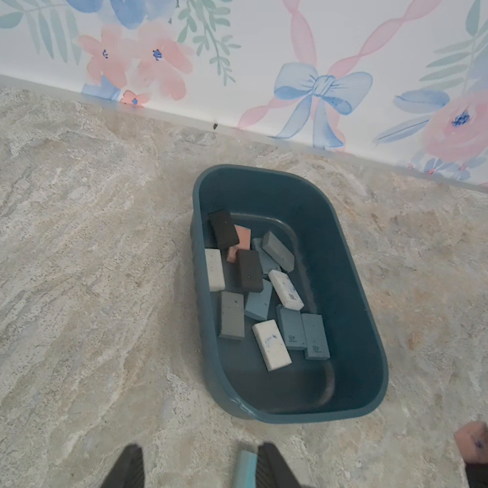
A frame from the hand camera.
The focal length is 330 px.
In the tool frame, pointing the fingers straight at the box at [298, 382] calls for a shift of 9.5 cm right and 15.5 cm down.
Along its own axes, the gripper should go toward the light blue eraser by 3.4 cm right and 17.6 cm down.
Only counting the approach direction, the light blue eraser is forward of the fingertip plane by 10.1 cm.
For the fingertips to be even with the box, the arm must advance 18.2 cm.
